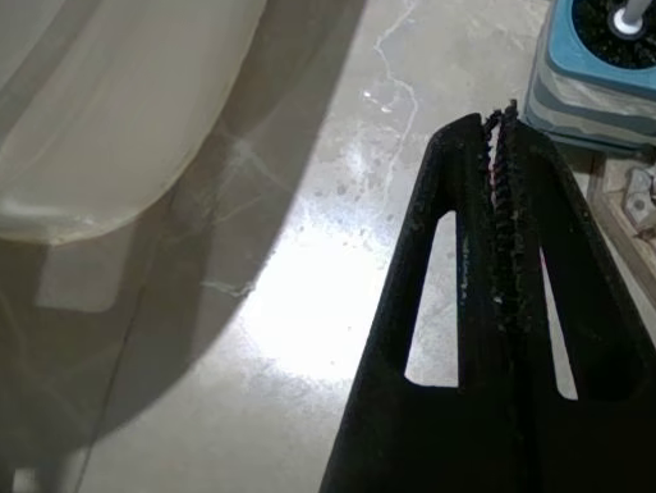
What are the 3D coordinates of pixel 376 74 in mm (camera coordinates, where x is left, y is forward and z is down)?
(-42, 705, -149)

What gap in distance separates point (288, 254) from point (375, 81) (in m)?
0.166

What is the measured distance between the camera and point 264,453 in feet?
2.147

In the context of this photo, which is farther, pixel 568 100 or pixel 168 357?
pixel 168 357

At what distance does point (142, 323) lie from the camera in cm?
68.3

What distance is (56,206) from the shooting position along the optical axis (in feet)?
2.045

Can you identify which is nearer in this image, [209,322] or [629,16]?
[629,16]

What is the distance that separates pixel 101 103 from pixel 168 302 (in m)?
0.183

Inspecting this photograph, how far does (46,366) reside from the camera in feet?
2.243

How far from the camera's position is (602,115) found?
1.855 feet

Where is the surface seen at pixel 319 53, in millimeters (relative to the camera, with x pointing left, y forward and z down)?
(8, 713, -169)

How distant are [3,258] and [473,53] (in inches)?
16.90

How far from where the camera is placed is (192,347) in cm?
67.5

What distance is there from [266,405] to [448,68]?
31.7cm

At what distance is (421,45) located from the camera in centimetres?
70.7

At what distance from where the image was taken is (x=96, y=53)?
0.497 m

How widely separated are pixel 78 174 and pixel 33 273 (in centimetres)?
13.7

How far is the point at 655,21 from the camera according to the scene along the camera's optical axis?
0.521 meters

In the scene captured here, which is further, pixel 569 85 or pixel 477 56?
pixel 477 56

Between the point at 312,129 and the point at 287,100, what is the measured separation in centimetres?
3.5

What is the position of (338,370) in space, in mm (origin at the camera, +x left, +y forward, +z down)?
(-9, 661, 96)
